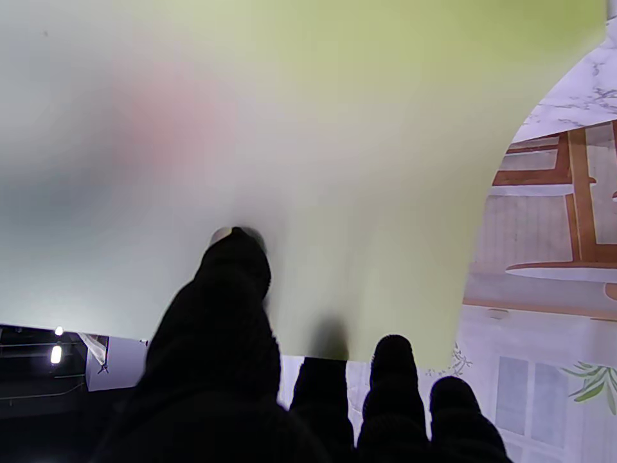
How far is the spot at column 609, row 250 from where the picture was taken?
Roughly 44.2 centimetres
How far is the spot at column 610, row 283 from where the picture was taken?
Roughly 43.2 centimetres
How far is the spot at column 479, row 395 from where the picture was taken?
Roughly 48.7 centimetres
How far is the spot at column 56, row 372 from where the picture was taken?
Roughly 406.4 centimetres
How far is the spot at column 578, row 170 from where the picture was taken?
Roughly 47.1 centimetres
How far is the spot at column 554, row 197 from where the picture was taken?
Roughly 49.3 centimetres
